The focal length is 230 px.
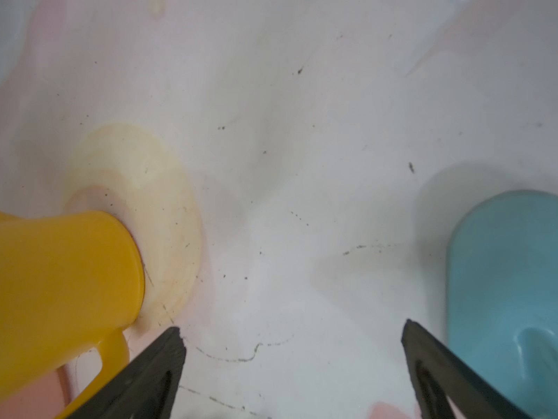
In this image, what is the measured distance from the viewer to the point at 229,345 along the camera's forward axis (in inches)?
6.34

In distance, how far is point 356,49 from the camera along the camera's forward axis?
0.113 metres

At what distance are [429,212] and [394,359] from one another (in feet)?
0.241

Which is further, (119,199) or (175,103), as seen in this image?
(119,199)

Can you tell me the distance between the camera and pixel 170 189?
168 millimetres

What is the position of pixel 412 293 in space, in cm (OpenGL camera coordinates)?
(6.7, -3.9, -11.4)

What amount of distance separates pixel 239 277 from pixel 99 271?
90 millimetres

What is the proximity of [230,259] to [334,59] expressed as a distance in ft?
0.407

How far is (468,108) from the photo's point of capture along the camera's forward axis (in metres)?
0.098

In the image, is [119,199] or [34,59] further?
[34,59]

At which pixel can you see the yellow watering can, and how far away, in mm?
(31,290), 127 mm

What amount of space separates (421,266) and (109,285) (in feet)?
0.620

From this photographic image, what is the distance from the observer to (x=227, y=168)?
5.84 inches

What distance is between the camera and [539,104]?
8.9cm

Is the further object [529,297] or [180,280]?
[180,280]

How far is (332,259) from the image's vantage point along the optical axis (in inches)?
5.05

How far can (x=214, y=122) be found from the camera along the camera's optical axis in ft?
0.489

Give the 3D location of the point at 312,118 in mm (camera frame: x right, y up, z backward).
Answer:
(18, 46, -125)
